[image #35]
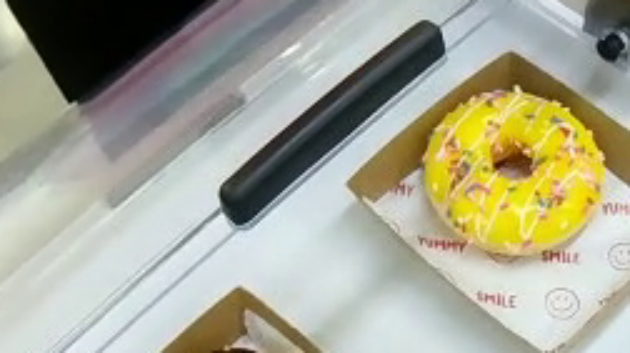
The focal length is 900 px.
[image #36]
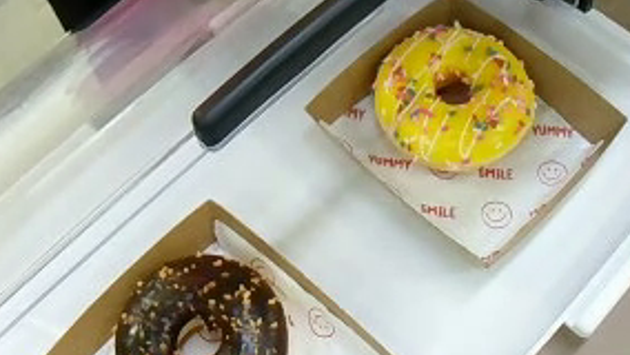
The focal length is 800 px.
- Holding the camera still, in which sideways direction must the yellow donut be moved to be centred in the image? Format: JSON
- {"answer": "left"}
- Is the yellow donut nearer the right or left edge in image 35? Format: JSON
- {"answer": "right"}
